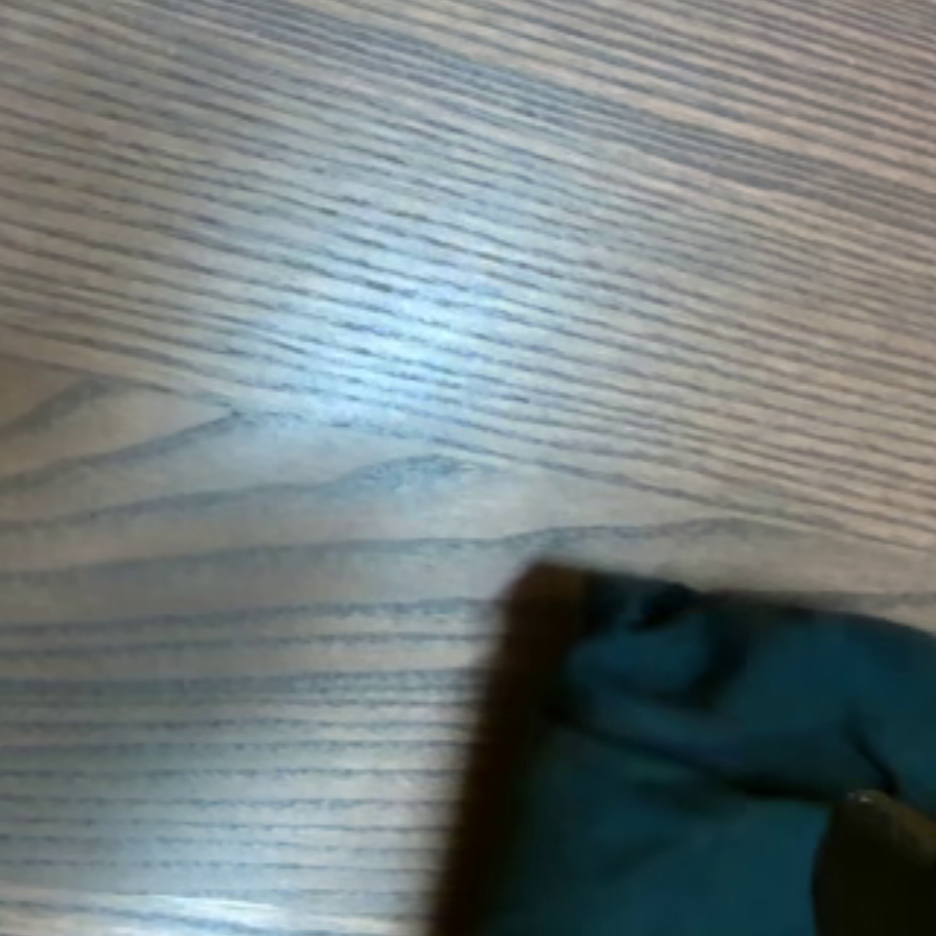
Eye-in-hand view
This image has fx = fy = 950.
In the photo, does the dark fabric at pixel (x=738, y=709) appear to the left of the hand? (Y/N)
Answer: N
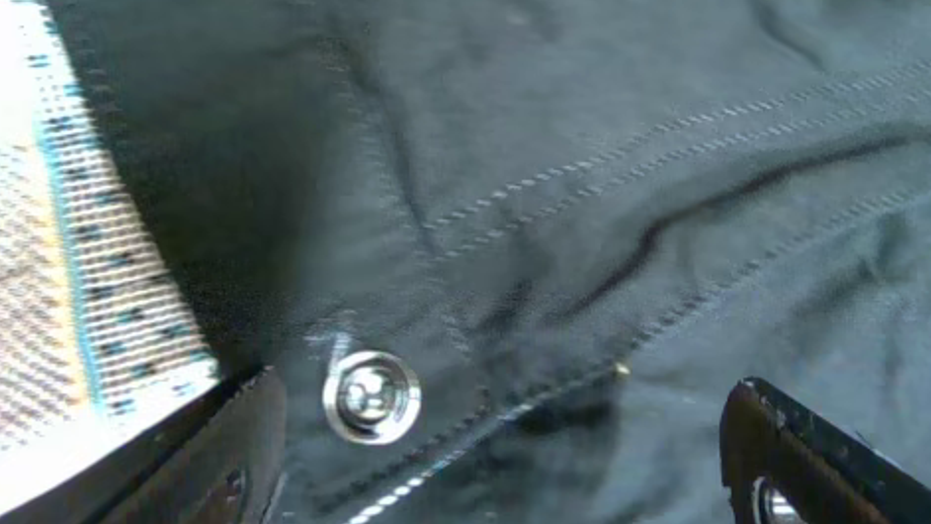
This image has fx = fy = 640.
In the photo, does the button at pixel (x=372, y=392) appear to the left of the hand? (Y/N)
Answer: Y
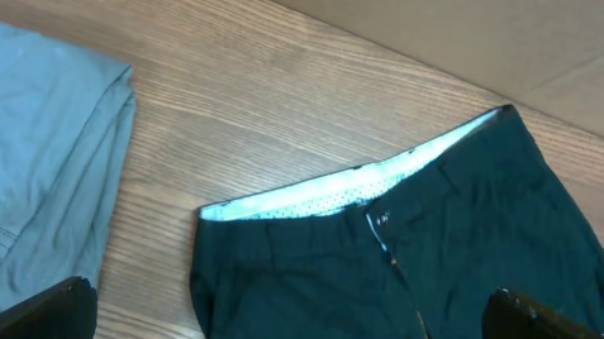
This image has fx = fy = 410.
In the photo, does the dark fabric at pixel (x=307, y=304) appear to the left of the hand? (Y/N)
Answer: N
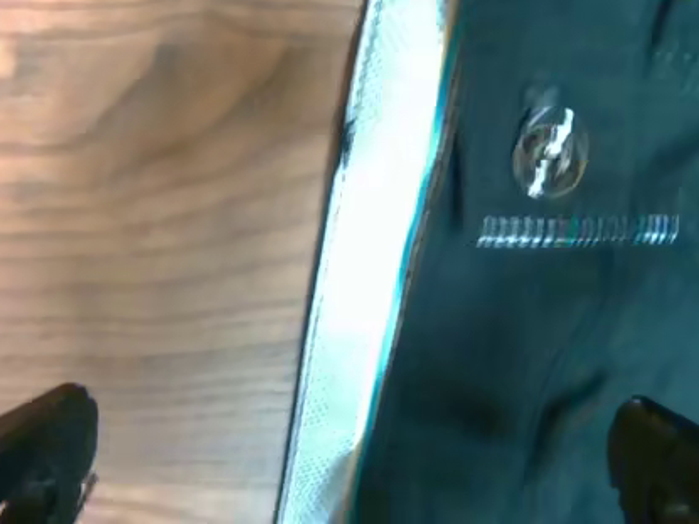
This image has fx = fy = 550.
In the photo, does the button at pixel (x=551, y=144) appear to the left of the hand? (Y/N)
Answer: N
